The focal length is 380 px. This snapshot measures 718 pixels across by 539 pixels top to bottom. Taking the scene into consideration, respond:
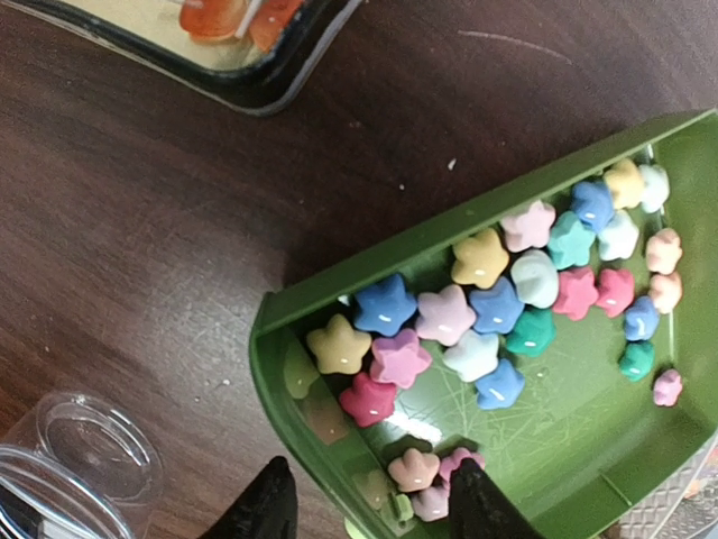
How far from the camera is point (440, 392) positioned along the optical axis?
15.6 centimetres

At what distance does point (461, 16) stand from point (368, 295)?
0.378 ft

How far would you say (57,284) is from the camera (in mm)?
124

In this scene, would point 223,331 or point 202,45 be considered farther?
point 223,331

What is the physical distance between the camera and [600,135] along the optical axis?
0.142 m

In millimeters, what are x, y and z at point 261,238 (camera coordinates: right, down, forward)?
(-39, -15, 134)

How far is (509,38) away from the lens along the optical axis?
12.6 cm

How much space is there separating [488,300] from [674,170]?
12.1 centimetres

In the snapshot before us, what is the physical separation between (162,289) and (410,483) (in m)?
0.136

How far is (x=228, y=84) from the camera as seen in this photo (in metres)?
0.074

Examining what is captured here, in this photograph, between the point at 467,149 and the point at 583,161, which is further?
the point at 467,149

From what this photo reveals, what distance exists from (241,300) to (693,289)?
226mm

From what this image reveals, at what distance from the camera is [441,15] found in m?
0.120

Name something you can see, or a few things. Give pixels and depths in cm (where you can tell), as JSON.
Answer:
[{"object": "clear glass jar", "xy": [79, 460]}, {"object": "black tin", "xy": [258, 96]}, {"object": "pastel star-shaped candies", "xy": [449, 314], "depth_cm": 13.6}, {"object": "green rectangular plastic tray", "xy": [449, 230], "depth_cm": 10.6}]

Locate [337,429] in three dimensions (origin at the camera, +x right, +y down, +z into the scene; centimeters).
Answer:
(-1.1, 5.1, 12.2)

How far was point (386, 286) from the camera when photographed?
0.131 metres

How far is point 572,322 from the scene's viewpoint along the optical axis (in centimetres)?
16.0

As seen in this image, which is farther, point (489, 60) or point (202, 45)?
point (489, 60)
